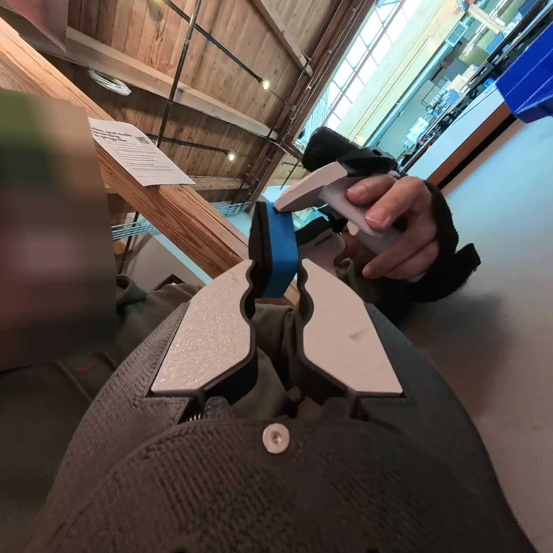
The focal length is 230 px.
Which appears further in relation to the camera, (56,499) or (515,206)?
(515,206)

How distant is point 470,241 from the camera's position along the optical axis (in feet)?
0.947

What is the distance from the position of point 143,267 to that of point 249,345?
428.6 cm

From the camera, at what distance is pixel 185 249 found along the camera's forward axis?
0.954 meters

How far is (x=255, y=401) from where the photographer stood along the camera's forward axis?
0.289 metres

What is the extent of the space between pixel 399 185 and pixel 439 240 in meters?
0.059

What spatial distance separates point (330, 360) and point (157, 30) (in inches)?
138.06

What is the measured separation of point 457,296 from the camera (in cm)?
23.2

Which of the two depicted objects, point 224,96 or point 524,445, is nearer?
point 524,445

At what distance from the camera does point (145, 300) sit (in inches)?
16.78

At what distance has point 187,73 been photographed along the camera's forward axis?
282.1cm

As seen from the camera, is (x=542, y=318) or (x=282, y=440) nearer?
(x=282, y=440)

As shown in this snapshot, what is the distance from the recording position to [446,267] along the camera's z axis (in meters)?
0.186

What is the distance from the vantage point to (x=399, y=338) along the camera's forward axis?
79 mm

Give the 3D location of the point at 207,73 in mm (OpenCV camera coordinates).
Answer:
(-900, -2648, 3028)

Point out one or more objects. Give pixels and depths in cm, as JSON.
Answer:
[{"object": "wooden beam", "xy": [167, 203], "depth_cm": 90.3}]

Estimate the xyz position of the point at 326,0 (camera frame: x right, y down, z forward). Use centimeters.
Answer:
(79.4, -439.2, 368.7)

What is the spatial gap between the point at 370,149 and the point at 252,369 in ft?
0.568
